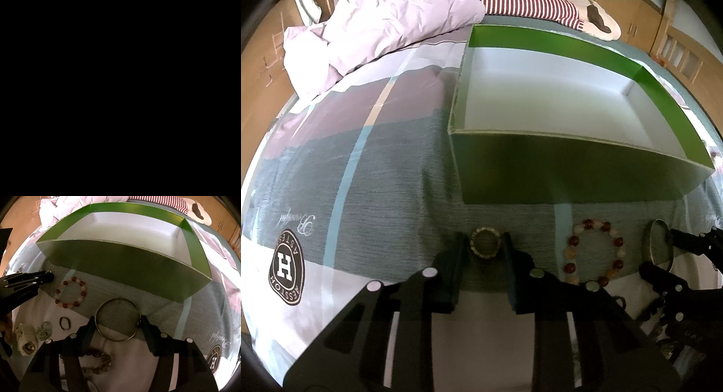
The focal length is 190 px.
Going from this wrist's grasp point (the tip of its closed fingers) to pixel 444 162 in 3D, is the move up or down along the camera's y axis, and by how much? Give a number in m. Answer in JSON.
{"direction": "up", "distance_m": 0.058}

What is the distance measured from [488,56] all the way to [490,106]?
0.289 ft

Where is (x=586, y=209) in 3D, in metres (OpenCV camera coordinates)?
(0.082, 0.014, 0.129)

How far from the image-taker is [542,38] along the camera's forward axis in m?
0.167

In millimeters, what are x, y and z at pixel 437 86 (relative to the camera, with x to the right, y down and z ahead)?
(-56, -130, 199)

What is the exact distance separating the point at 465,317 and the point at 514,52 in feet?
0.919

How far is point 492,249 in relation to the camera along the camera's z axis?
117 millimetres

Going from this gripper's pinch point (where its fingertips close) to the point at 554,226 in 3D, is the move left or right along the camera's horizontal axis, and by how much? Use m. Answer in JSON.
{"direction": "right", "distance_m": 0.052}

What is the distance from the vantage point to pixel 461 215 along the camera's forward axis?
127mm

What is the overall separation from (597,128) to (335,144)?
0.304 m

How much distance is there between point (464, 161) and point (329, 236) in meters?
0.136

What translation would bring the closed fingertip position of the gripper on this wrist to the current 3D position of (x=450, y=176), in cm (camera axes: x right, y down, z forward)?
(-2.4, -4.6, 0.9)

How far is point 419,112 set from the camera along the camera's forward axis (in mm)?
177

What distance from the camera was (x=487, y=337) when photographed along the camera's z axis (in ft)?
0.293

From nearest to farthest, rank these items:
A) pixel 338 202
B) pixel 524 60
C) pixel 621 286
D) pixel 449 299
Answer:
pixel 449 299
pixel 621 286
pixel 338 202
pixel 524 60

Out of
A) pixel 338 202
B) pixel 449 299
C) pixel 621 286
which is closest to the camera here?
pixel 449 299

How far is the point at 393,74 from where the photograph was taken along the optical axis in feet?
0.759

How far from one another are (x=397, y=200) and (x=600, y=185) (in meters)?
0.145

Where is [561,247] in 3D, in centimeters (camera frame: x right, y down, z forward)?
(5.5, 4.0, 11.6)

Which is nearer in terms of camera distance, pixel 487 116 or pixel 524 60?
pixel 487 116

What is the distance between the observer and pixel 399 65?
0.248 meters

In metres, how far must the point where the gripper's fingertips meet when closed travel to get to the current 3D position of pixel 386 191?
0.084

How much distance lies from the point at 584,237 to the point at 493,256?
6.8 centimetres

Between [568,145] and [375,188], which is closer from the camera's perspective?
[568,145]

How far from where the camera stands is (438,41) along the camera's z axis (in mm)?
300

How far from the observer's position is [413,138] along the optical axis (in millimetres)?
159

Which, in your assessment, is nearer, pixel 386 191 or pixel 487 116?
pixel 386 191
